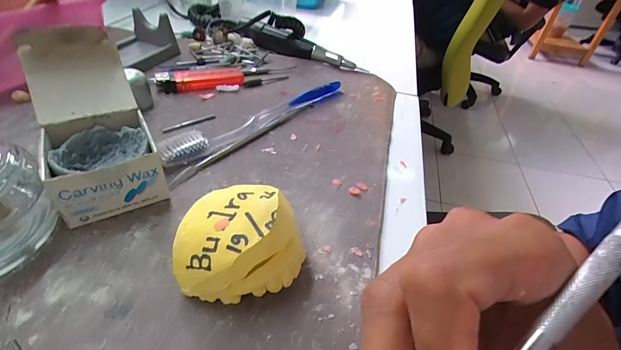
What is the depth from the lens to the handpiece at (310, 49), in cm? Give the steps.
Opposite edges: (245, 32), (367, 70)
Actual span across the line of sight ≈ 14.8 cm
Span in the image = √((367 − 245)² + (70 − 32)²) = 128 px
Focal length ≈ 340 px
Depth = focal length × actual span ÷ span in the image = 340 × 14.8 ÷ 128 = 39.3 cm
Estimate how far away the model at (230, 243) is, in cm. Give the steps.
Opposite edges: (172, 249), (305, 249)
Actual span across the line of sight ≈ 6.6 cm
Span in the image = 305 − 172 = 133 px
Depth = focal length × actual span ÷ span in the image = 340 × 6.6 ÷ 133 = 16.9 cm
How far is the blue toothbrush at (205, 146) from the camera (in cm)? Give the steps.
Opposite edges: (158, 152), (339, 91)
Actual span across the line of sight ≈ 15.8 cm
Span in the image = √((339 − 158)² + (152 − 91)²) = 191 px
Depth = focal length × actual span ÷ span in the image = 340 × 15.8 ÷ 191 = 28.1 cm
